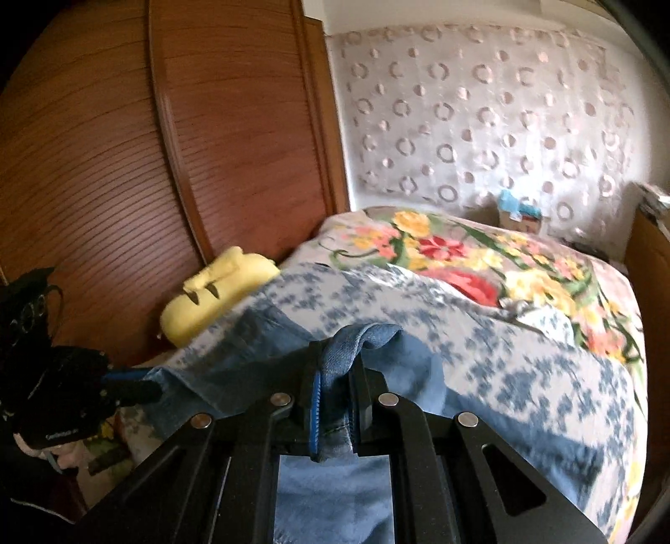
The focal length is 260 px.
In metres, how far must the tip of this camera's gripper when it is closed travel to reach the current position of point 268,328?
0.220

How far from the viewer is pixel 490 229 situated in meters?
1.182

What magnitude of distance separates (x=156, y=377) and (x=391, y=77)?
2.161 metres

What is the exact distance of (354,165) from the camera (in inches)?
84.12

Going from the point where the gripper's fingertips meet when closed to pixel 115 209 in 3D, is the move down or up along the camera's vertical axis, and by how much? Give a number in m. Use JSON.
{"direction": "up", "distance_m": 0.242}

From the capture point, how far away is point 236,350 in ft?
0.999

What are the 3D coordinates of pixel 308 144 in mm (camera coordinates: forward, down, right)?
(1018, -605, -105)

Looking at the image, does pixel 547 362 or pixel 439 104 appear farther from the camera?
pixel 439 104

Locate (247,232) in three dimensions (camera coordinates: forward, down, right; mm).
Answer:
(900, -189, -307)

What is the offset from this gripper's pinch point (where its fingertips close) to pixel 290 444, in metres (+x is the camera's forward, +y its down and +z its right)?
(-0.060, 0.013, -0.014)

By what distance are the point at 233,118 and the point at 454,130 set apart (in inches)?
60.83

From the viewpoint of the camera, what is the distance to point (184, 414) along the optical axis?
19.5 centimetres

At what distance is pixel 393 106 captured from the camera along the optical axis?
1618 millimetres

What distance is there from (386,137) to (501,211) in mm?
1047

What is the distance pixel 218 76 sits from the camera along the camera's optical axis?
1.924 ft

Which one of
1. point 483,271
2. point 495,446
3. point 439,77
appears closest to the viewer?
point 495,446

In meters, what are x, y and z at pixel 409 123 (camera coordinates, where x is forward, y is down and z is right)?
(1.646, -1.216, 0.583)

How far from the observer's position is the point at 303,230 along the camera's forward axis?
114.2 cm

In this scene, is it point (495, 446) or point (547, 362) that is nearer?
point (495, 446)

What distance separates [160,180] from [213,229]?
250mm

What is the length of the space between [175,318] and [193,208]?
1.117 feet

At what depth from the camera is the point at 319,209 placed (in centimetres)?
119.5

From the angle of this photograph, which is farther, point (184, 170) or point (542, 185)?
point (542, 185)

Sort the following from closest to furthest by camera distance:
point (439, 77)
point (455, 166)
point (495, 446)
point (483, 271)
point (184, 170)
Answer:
1. point (495, 446)
2. point (184, 170)
3. point (483, 271)
4. point (439, 77)
5. point (455, 166)

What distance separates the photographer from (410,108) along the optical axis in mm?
1564

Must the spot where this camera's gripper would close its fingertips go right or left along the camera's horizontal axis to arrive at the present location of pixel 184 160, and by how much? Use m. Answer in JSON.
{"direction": "left", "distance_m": 0.445}

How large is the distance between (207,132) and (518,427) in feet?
3.177
